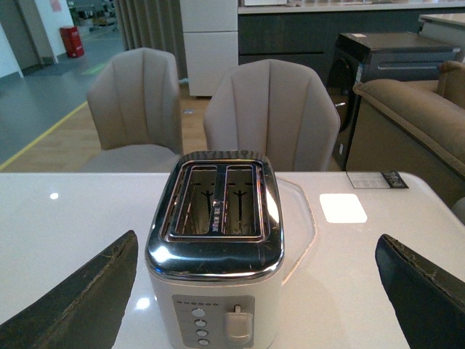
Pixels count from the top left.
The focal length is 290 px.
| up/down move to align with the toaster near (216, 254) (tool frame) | Down: 13.9 cm |
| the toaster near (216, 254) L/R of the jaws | Left |
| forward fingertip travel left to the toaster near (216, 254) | 13.3 cm |
